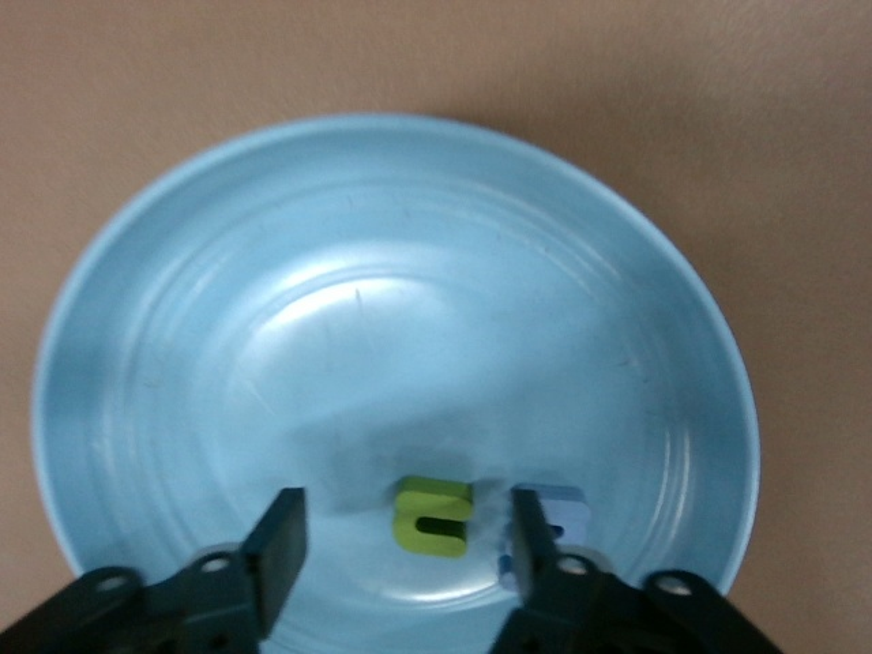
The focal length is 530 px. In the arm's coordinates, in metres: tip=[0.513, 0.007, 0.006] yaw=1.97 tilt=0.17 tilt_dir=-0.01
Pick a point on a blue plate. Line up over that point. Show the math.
Blue plate: pixel (346, 305)
Where the gripper would land: (407, 532)
Error right in the image ≈ -0.016 m
Error up in the image ≈ 0.071 m
Image right, in the arm's axes = (cos(yaw), sin(yaw)) = (cos(1.97), sin(1.97)) = (-0.389, 0.921)
Image up, in the arm's axes = (-sin(yaw), cos(yaw)) = (-0.921, -0.389)
Move = error right * image right + error up * image up = -0.016 * (-0.389, 0.921) + 0.071 * (-0.921, -0.389) = (-0.059, -0.042) m
New position = tip + move = (0.513, 0.007) + (-0.059, -0.042) = (0.454, -0.035) m
Length of the move = sqrt((-0.059)^2 + (-0.042)^2) = 0.072 m
Lined up before moving (within 0.02 m)? 0.072 >= 0.02, so no
